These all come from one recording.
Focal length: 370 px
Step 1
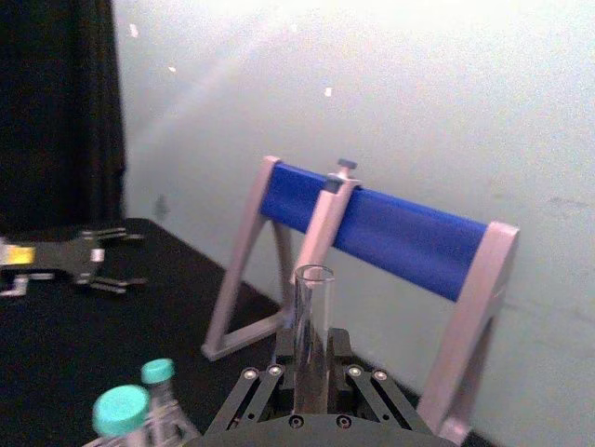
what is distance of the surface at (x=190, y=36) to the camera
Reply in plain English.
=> 72.1cm or so.
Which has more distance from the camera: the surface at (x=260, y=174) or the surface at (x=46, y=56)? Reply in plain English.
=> I think the surface at (x=46, y=56).
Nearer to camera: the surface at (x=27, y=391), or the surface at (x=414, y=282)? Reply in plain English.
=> The surface at (x=414, y=282), it seems.
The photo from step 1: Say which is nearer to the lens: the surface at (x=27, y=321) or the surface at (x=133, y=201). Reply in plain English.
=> The surface at (x=27, y=321) is nearer.
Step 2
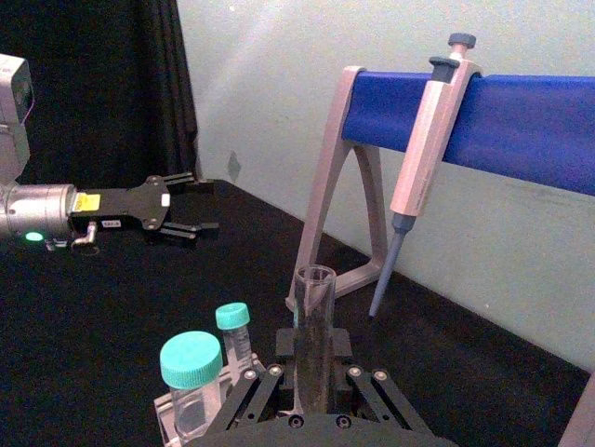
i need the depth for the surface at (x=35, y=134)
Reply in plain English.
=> It's roughly 83.6cm from the lens.
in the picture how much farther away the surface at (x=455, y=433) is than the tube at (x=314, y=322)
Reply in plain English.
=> Estimated 15.4cm.
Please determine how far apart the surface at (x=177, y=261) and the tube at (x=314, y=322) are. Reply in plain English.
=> Estimated: 45.5cm.
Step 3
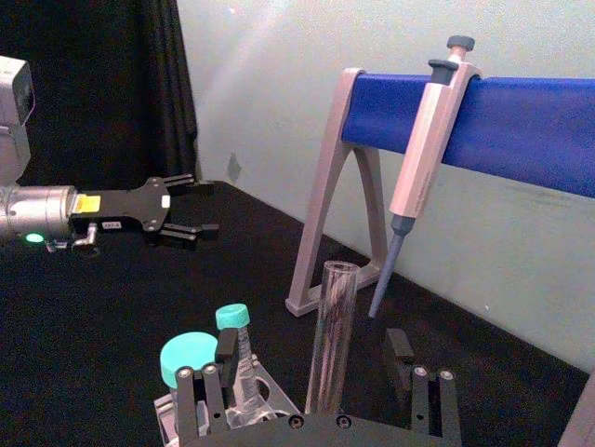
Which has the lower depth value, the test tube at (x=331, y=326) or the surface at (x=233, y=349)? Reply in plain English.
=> The surface at (x=233, y=349).
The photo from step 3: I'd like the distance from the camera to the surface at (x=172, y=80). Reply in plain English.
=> Roughly 94.6cm from the viewpoint.
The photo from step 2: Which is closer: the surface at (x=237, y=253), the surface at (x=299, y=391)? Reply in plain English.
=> The surface at (x=299, y=391) is in front.
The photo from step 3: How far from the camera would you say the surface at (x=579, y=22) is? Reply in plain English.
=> About 30.0cm from the camera.
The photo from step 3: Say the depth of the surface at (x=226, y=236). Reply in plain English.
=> About 64.3cm from the camera.
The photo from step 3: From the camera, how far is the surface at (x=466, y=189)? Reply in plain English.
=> Approximately 41.2cm.
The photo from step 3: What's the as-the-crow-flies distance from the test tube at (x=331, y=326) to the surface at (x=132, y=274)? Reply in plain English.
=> ~42.8cm
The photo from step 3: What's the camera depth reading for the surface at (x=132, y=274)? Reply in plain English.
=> 52.3cm, roughly.
